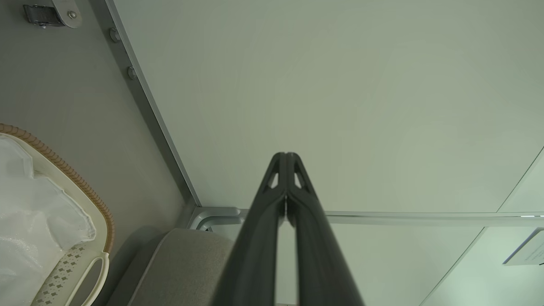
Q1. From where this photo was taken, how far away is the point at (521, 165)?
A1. 24.4 inches

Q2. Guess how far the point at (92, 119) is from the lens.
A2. 21.2 inches

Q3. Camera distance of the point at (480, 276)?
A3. 41.3 inches

